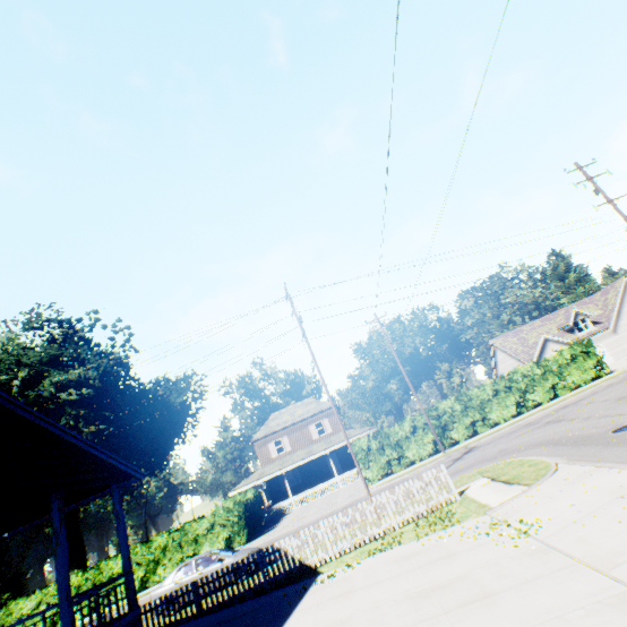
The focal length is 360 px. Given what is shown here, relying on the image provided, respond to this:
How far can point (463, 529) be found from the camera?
1018 cm

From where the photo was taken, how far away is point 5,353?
44.8 m

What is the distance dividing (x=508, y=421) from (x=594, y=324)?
895 inches

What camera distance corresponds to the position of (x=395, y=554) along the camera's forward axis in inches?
399

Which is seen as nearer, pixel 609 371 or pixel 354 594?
pixel 354 594

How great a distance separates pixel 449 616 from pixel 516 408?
28.5 meters

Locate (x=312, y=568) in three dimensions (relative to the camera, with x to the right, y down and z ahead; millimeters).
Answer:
(14, 9103, 13400)

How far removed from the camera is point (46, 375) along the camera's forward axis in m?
50.3

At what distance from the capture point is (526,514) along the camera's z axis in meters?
9.35

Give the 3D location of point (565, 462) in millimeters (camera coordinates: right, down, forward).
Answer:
(8445, 4969, 12084)

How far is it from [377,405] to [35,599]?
63.0 m

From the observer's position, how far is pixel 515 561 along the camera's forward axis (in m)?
7.19

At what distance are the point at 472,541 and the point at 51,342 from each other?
56.3 meters

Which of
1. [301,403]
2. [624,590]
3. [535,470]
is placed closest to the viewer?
[624,590]

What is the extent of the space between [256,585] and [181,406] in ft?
144

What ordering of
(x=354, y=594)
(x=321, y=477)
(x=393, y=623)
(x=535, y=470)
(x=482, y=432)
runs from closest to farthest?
(x=393, y=623)
(x=354, y=594)
(x=535, y=470)
(x=482, y=432)
(x=321, y=477)

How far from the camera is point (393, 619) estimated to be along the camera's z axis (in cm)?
671

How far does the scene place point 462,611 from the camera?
6.15 m

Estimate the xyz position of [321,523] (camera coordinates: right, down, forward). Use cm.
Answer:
(35, 773, 1374)

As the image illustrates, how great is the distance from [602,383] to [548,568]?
83.9 feet

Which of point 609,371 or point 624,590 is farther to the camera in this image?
point 609,371

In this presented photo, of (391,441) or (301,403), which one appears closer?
(391,441)

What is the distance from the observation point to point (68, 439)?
9.87 metres
